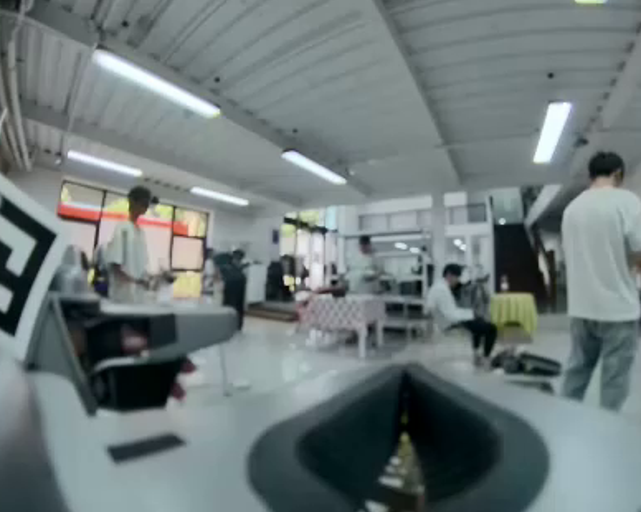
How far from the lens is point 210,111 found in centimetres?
215.6

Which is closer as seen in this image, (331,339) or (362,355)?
(362,355)

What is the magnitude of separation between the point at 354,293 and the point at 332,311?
1.906 ft

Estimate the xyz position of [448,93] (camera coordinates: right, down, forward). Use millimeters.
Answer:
(1141, -1612, 1890)

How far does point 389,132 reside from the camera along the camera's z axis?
282.6cm

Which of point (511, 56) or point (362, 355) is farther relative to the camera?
point (362, 355)

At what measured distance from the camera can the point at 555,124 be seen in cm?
135.4

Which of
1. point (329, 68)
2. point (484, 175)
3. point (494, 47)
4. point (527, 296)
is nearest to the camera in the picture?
point (494, 47)

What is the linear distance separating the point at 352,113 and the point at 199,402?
3.170m

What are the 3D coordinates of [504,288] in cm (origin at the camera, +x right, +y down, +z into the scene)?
(256.7, 50.8, 284.3)

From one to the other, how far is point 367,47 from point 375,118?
1.019m

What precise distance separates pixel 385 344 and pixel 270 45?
146.86 inches

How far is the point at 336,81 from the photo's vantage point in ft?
6.780

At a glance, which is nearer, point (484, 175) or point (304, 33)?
point (304, 33)

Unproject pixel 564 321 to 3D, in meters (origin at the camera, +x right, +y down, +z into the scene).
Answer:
(3.667, 1.132, 2.560)

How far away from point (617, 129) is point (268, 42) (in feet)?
12.187

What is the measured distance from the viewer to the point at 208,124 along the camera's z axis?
2.960 meters

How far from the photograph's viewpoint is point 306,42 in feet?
5.399

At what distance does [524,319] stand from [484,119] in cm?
262.4

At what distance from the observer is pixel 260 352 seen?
3.361 meters

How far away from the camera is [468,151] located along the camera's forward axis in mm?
2883

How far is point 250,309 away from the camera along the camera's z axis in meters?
6.246

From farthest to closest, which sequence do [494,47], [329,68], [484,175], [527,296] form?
[484,175]
[527,296]
[329,68]
[494,47]
